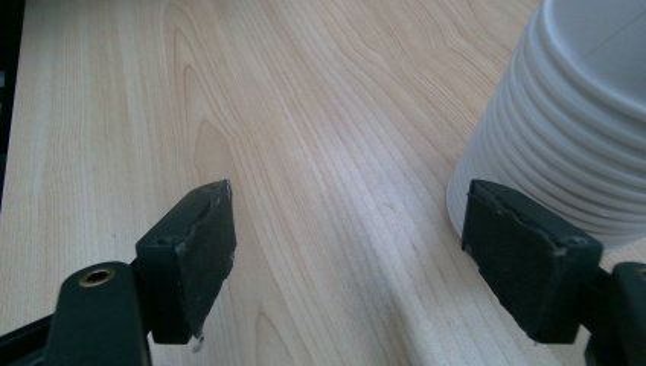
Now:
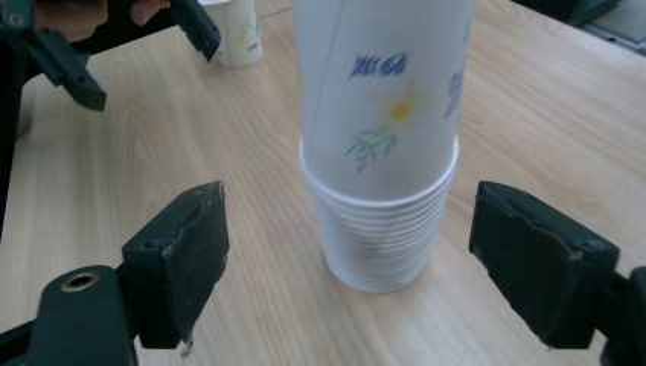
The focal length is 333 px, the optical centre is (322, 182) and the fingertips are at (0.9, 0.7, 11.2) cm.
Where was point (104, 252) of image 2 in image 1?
[142, 177]
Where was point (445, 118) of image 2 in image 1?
out of view
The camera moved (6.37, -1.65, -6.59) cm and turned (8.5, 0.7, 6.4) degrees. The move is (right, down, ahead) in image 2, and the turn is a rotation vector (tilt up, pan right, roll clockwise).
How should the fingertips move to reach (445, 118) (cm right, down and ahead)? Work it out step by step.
Match in image 1: out of view, so can't triangulate
Depth ≈ 12.1 cm
Right of the camera = (x − centre x) × depth ÷ focal length = (445 − 322) × 12.1 ÷ 333 = 4.5 cm
Down from the camera = (y − centre y) × depth ÷ focal length = (118 − 182) × 12.1 ÷ 333 = -2.3 cm
Offset = (right, down, depth) − fingertips = (4.5, -2.3, 12.1) − (0.9, 0.7, 11.2) = (3.6, -3.0, 0.9) cm
Between the fingers? no
